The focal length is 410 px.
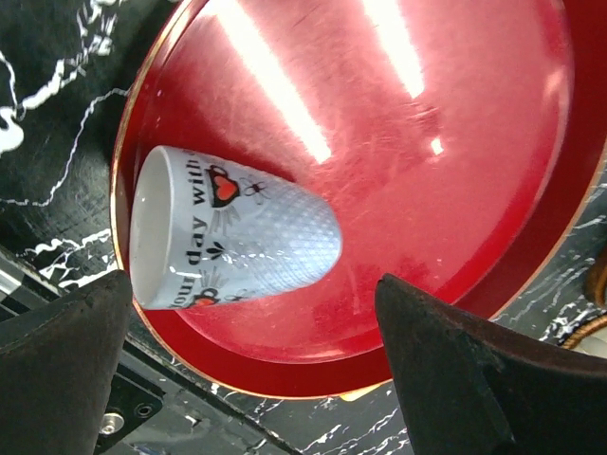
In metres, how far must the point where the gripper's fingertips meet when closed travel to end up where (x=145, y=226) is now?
0.059

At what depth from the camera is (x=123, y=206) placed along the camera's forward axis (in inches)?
7.13

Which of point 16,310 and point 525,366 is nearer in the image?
point 525,366

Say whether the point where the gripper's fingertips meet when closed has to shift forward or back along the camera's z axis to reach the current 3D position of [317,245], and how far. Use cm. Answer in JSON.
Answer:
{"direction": "forward", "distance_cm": 4.0}

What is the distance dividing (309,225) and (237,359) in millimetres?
133

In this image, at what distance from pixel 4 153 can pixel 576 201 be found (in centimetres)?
34.2

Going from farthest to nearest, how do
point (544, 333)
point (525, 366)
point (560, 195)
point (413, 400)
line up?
point (544, 333), point (560, 195), point (413, 400), point (525, 366)

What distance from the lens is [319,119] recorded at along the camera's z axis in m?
0.219

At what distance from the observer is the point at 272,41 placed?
19.0 cm

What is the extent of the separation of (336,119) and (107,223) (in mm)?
132

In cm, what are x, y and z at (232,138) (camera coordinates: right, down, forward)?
(-3.6, -4.5, 20.5)

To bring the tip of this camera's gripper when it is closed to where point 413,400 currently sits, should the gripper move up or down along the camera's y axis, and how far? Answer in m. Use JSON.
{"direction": "down", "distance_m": 0.029}

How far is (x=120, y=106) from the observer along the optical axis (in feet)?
0.588

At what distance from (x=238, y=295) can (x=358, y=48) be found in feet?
0.443

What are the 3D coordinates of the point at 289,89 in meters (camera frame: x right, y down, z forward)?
(-0.007, -0.068, 0.205)

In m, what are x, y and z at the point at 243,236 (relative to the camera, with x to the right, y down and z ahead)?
(-0.024, 0.003, 0.158)

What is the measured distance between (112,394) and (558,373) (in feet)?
0.873

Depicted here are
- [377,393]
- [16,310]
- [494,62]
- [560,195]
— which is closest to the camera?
[16,310]

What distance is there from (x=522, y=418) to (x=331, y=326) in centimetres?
23.3

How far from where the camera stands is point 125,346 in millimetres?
245

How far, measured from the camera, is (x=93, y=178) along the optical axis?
0.189m

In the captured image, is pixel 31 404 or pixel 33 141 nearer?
pixel 31 404

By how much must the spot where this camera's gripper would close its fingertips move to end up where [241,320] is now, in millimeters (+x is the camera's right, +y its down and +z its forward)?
(-22, 41, 115)

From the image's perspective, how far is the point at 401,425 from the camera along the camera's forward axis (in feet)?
1.354

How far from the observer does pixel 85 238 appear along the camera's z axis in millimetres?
202

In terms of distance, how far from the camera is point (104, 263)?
0.213m
